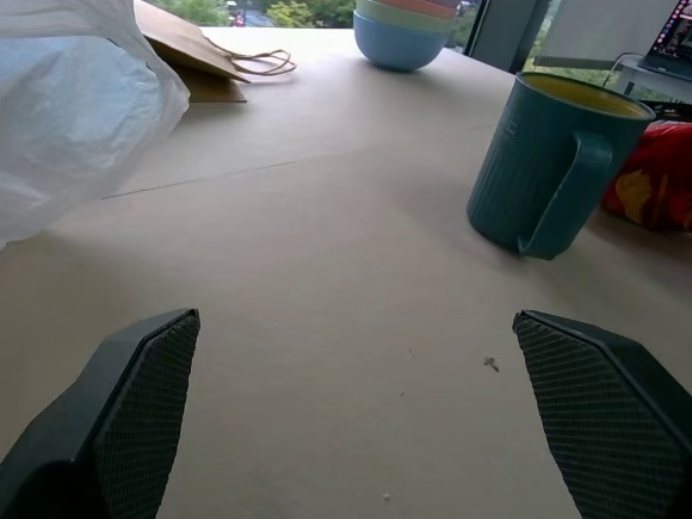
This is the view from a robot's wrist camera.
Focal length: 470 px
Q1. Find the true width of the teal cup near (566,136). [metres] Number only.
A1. 0.065

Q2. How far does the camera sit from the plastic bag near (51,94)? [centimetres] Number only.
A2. 19.0

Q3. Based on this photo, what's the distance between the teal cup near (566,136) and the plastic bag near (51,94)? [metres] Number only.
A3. 0.238

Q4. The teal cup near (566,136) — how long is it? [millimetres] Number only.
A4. 107

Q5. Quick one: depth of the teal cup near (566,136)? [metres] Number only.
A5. 0.234

